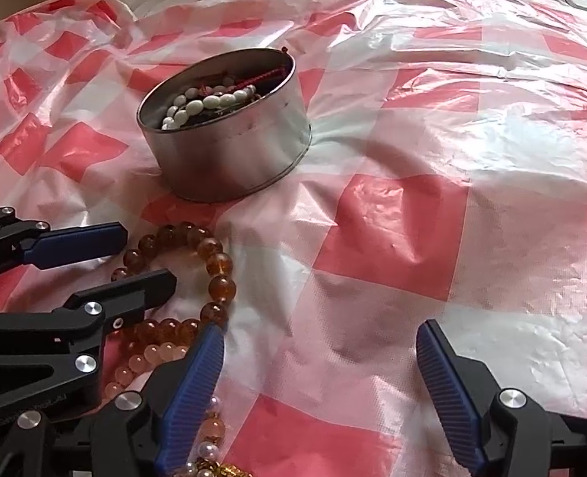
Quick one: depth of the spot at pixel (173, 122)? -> 19.4 centimetres
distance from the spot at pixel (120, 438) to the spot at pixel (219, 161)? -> 14.1 centimetres
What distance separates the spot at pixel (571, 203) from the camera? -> 12.1 centimetres
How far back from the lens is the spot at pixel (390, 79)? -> 21.5 centimetres
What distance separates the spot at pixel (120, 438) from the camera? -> 6.3 centimetres
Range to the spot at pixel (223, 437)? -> 11.2 centimetres
